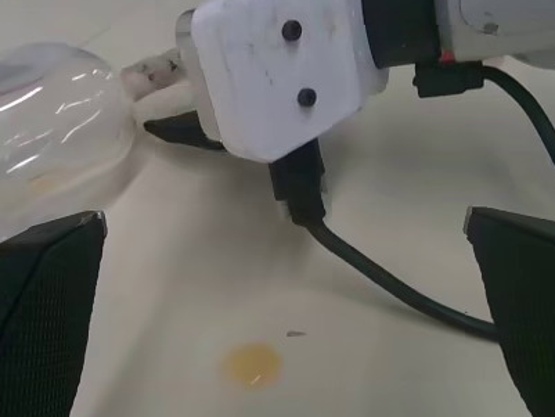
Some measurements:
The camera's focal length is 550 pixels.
* **true distance the surface at [309, 50] to the surface at [222, 24]:** 2.8cm
* **the surface at [54, 184] distance to camera:** 22.4cm
* **real distance the surface at [85, 262] to the surface at [366, 21]:** 12.7cm
* **distance camera to the surface at [85, 262]:** 9.0cm
